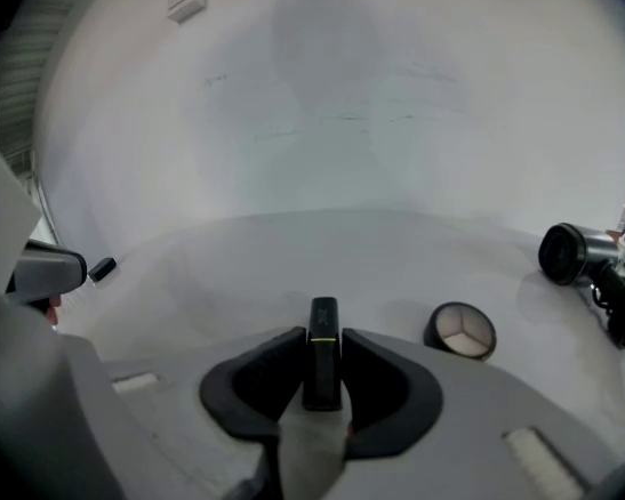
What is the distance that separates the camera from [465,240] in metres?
0.20

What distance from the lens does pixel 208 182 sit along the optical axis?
0.36m

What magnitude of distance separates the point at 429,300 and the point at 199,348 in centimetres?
21.1

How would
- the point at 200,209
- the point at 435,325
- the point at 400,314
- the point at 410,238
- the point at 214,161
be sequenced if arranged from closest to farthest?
the point at 435,325
the point at 400,314
the point at 410,238
the point at 214,161
the point at 200,209

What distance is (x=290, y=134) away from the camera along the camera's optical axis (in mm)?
287

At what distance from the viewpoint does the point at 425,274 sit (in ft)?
0.52

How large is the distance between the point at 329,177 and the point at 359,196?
0.234 ft

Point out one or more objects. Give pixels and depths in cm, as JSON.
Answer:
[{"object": "slim black tube", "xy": [323, 316], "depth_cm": 11.4}, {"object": "round compact", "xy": [461, 330], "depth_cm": 8.5}]

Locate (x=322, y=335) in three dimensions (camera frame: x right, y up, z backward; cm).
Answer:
(0.6, -5.5, -10.5)

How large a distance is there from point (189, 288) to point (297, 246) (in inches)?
6.10

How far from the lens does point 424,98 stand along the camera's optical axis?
20.7 centimetres

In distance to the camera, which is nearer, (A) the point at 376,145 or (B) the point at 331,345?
(B) the point at 331,345

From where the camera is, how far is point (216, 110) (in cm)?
27.5

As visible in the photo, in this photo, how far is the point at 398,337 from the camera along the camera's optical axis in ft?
0.36

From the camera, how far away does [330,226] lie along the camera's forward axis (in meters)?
0.28

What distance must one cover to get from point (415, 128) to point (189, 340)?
44.0 cm

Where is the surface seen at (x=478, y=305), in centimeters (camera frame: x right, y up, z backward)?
(14.5, -5.1, -11.0)

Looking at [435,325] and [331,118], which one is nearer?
[435,325]
